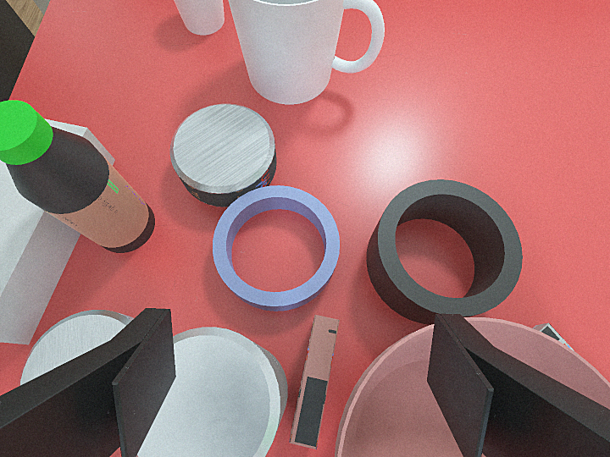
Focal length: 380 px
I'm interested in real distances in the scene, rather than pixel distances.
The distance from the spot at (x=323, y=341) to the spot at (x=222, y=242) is 0.106 meters.
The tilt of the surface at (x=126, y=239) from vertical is 0°.
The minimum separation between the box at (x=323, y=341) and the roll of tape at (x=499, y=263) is 0.043 meters.
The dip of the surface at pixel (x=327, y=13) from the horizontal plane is 86°.
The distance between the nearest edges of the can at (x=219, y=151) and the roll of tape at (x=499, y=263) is 0.097 meters.
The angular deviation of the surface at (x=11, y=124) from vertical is 90°.
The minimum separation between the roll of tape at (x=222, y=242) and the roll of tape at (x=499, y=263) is 0.024 meters.
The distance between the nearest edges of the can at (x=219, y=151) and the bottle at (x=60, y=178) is 0.033 meters.
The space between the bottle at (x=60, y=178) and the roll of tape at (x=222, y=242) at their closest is 0.057 meters.
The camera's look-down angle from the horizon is 69°.
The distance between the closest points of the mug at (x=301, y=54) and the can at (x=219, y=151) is 0.034 meters.
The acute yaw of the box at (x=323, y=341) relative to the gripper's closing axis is 79°.
